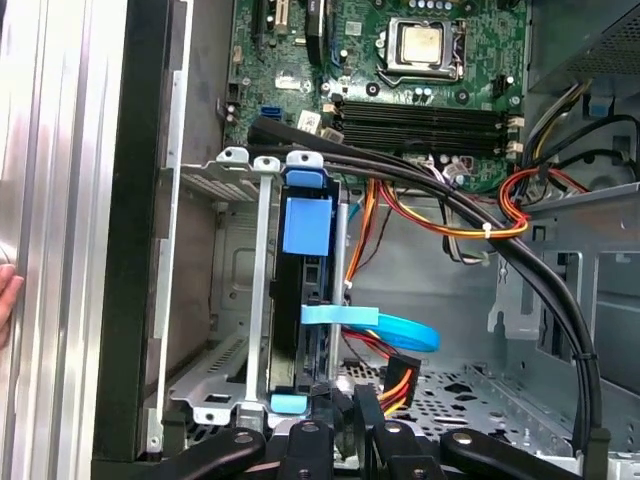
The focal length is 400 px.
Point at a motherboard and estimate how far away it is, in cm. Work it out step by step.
Pixel: (416, 79)
Opposite edges: (228, 88), (521, 97)
Size in the image = sqrt((521 - 228)^2 + (97 - 88)^2) = 293 px
Real size ≈ 24.1 cm
Distance from the camera = focal length * real size / size in the image = 400 * 24.1 / 293 = 32.9 cm
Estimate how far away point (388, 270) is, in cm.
34.1
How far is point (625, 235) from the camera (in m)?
0.205
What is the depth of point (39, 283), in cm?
34.2
